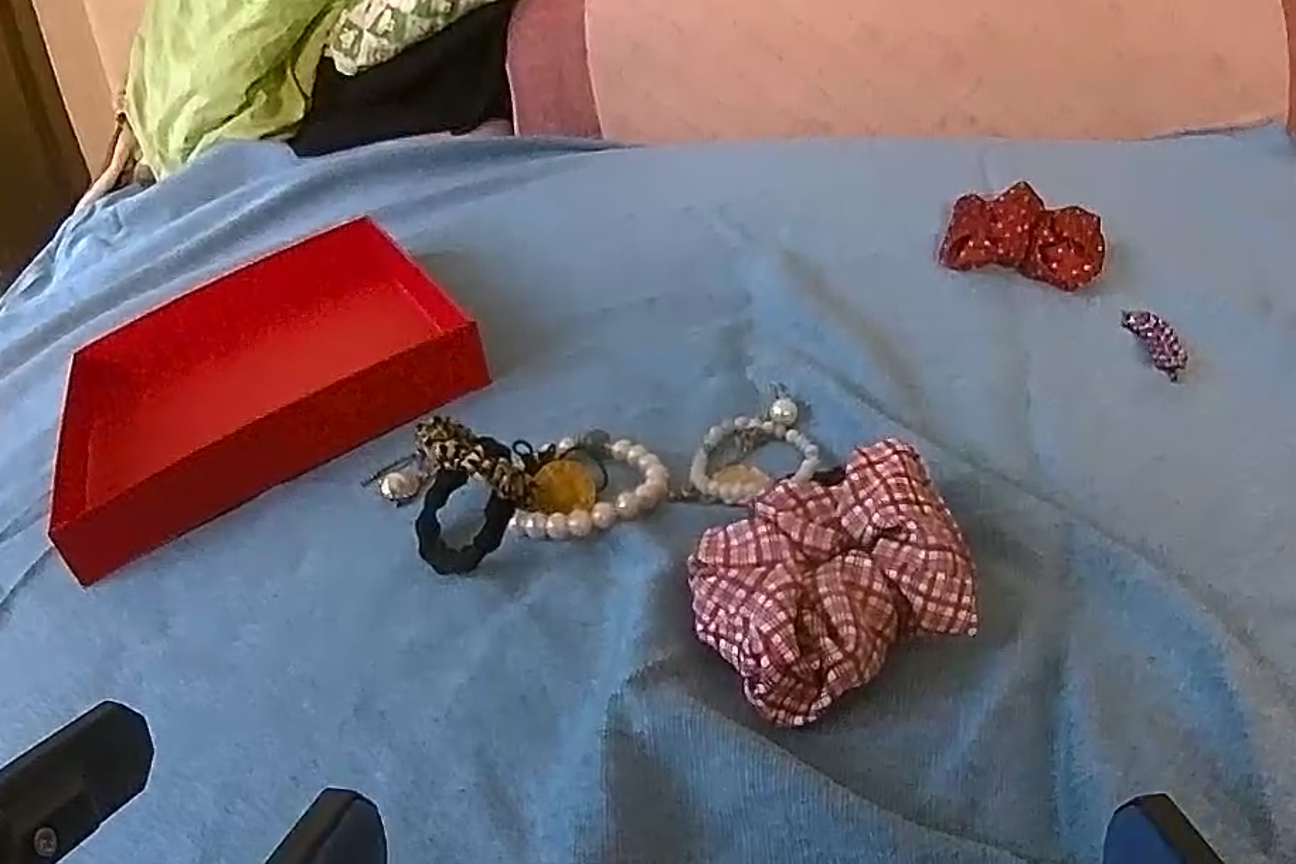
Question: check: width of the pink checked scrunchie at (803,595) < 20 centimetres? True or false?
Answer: true

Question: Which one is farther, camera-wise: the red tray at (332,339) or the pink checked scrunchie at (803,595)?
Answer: red tray

